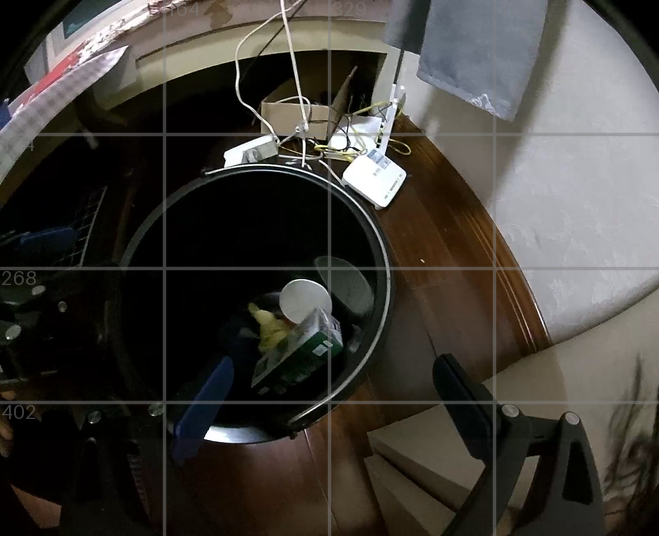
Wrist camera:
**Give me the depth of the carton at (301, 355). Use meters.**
0.262

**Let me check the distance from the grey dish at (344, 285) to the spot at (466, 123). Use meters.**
0.452

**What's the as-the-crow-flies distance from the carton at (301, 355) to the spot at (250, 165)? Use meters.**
0.203

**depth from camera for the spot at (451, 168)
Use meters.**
0.506

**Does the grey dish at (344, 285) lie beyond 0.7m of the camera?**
no

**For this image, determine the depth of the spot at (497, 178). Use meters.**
0.386

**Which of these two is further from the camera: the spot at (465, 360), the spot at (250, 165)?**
spot at (465, 360)

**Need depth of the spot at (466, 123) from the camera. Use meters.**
0.408

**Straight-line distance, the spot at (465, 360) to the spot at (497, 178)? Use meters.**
0.353

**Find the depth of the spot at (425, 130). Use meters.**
0.550

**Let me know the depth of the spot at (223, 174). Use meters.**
0.219

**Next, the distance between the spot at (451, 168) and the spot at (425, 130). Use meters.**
0.147

